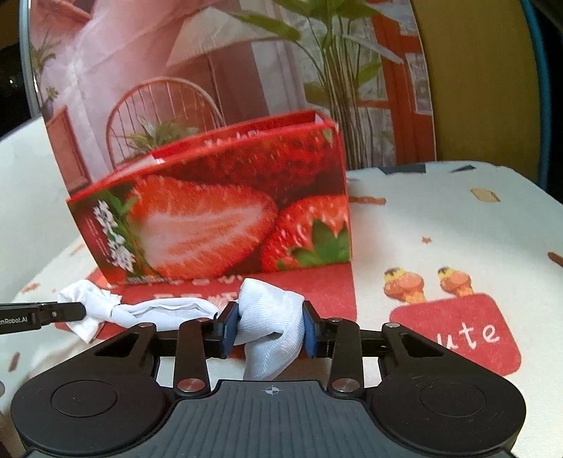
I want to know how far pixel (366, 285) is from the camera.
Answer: About 8.9 inches
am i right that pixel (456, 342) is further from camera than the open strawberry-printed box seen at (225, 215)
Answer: No
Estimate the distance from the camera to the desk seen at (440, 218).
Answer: About 11.1 inches
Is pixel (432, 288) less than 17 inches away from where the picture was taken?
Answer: Yes
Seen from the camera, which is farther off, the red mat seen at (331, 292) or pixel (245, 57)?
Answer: Pixel (245, 57)
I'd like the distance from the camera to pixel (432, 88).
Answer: About 17.9 inches
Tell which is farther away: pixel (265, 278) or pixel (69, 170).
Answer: Pixel (69, 170)
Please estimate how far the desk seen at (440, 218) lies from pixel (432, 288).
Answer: About 5.1 inches
